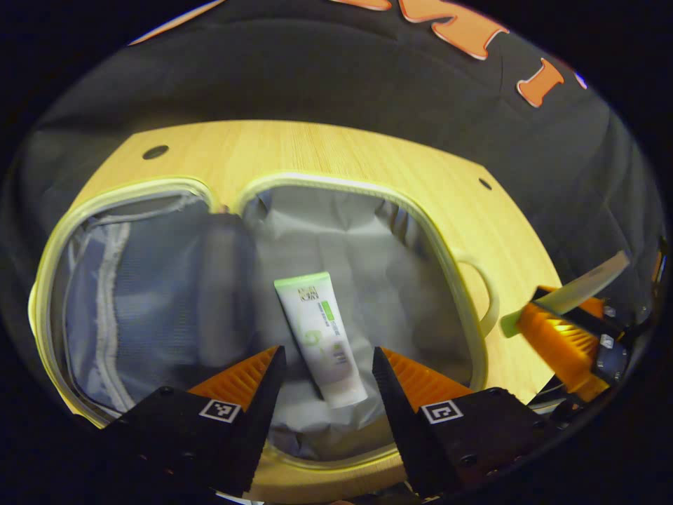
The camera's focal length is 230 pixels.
Range to the open suitcase @ (x=471, y=308)? Tell me briefly.
About 0.180 m.
Using depth, how far is the surface at (x=172, y=351) from the open suitcase @ (x=471, y=308)? Tell me briefly.
~0.266 m
If I'm looking through this camera, how far away is the surface at (x=379, y=194)? Answer in a sentence.
The camera is 0.270 m from the surface at (x=379, y=194).
When you look at this photo, can you tell me which of the two, the surface at (x=359, y=324) or the surface at (x=444, y=400), is positioned farther away from the camera that took it? Answer in a sentence.
The surface at (x=359, y=324) is farther.
What depth does the camera see the surface at (x=300, y=263) at? Tell me briefly.
Looks like 0.246 m.
Of the surface at (x=474, y=334) and the surface at (x=172, y=351), which one is farther from the camera? Answer in a sentence.
The surface at (x=474, y=334) is more distant.
The surface at (x=346, y=426) is how far from the camera? Tell me briefly.
Somewhere near 0.150 m.
